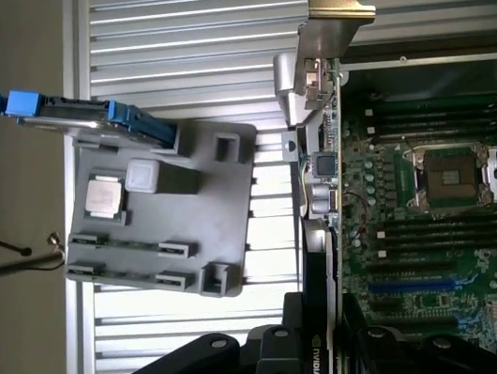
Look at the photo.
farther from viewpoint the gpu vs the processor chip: The processor chip
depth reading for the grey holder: 444 mm
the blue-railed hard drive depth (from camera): 307 mm
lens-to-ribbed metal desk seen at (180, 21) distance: 474 mm
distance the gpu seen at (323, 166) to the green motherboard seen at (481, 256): 353 mm
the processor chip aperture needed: 47 mm
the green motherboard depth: 406 mm
